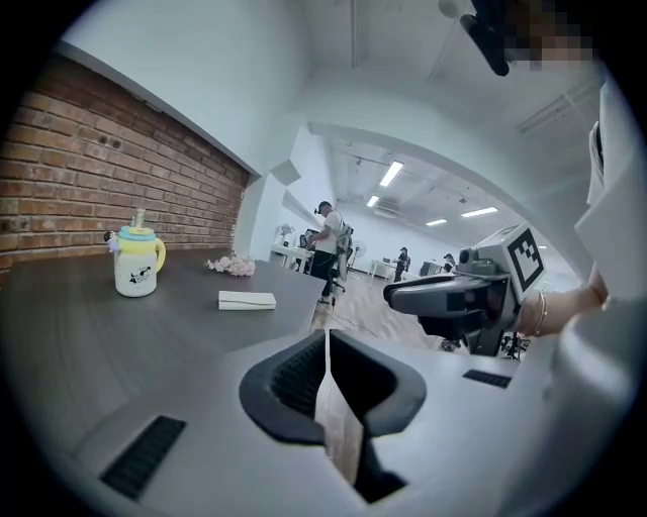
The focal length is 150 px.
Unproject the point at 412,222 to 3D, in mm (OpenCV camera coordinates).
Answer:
(2904, -1149, 4530)

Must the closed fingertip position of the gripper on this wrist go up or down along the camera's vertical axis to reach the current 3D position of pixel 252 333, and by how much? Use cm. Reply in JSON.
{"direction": "down", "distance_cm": 12.0}

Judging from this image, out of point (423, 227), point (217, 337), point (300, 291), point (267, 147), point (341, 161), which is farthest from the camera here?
point (423, 227)

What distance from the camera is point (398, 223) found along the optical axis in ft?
15.058

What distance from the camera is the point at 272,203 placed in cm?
145.4

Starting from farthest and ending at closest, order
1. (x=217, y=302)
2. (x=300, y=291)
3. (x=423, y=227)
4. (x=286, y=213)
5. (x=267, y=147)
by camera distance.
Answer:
(x=423, y=227)
(x=286, y=213)
(x=267, y=147)
(x=300, y=291)
(x=217, y=302)

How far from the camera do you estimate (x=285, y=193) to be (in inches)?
73.41

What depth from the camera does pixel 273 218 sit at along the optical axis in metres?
1.563

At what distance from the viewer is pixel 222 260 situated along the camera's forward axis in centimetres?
56.9

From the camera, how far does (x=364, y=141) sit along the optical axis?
1.385 meters

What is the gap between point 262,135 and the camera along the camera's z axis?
1.013m

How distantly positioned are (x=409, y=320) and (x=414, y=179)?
3.305 meters

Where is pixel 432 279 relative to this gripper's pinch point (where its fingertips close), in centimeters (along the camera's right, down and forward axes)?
(13.6, -2.5, 6.8)

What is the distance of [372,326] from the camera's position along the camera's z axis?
2.075 metres

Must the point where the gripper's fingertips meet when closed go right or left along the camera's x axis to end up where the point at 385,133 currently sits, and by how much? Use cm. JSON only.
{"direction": "right", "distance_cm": 58.7}

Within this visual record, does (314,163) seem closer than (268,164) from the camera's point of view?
No

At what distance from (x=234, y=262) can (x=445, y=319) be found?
69.3 centimetres

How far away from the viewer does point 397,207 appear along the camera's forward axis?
4729mm

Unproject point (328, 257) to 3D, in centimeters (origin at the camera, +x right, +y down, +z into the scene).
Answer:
(5.5, 0.5, 217.1)

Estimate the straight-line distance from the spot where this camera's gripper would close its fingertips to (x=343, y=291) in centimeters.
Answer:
338.6

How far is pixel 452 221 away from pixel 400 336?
14.628 ft

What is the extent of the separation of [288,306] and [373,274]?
457.4cm

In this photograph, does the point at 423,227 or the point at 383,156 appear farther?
the point at 423,227

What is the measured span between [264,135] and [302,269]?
1523 mm

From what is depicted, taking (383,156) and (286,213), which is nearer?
(286,213)

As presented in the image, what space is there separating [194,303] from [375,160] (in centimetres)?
389.8

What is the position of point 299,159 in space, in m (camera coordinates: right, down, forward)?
(-0.245, -0.992, 1.367)
